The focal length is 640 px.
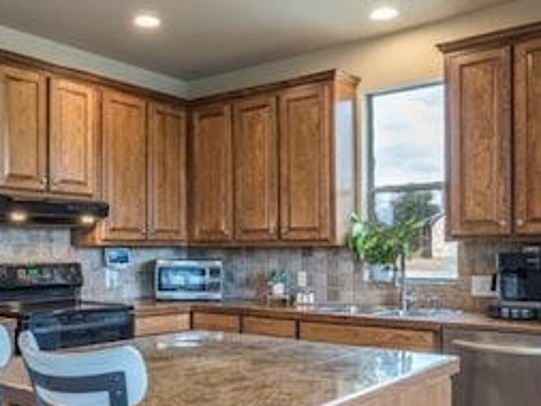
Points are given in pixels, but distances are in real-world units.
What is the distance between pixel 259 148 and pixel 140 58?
1.19m

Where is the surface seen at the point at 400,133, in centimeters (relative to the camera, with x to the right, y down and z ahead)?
(87, -46, 448)

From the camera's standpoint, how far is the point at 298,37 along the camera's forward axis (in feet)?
14.8

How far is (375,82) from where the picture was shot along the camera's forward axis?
4.53m

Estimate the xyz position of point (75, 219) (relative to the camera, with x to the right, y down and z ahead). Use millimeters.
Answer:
(-1297, 110, 4181)

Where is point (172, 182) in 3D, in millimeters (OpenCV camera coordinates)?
(-777, -152, 4978)

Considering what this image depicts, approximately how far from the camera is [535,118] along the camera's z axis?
357 centimetres

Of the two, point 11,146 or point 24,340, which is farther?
point 11,146

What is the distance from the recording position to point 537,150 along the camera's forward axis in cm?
356

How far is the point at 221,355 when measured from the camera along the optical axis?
2213mm

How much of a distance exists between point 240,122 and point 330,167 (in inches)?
33.3

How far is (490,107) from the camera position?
12.2 ft

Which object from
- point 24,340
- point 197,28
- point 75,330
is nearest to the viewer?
point 24,340

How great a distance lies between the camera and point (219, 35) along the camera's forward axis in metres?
4.42

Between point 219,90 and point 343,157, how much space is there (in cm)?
148

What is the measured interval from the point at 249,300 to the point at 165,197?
101cm

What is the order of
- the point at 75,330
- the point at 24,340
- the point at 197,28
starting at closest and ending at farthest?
the point at 24,340, the point at 75,330, the point at 197,28

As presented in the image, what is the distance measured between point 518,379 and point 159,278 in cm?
256

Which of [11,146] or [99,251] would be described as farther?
[99,251]

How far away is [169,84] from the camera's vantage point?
5501 millimetres

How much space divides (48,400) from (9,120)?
2.89 meters

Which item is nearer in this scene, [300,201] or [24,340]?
[24,340]

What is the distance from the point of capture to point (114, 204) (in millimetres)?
4532
